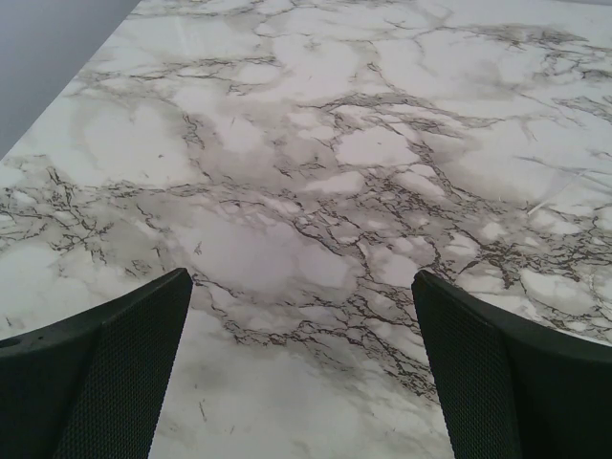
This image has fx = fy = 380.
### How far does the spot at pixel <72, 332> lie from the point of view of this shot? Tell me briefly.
Roughly 0.085 m from the viewpoint.

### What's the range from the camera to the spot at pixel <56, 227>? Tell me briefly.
About 0.238 m.

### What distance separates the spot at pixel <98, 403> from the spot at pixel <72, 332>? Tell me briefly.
Somewhere around 0.017 m.

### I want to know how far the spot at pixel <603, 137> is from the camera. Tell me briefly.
It's about 0.274 m away.

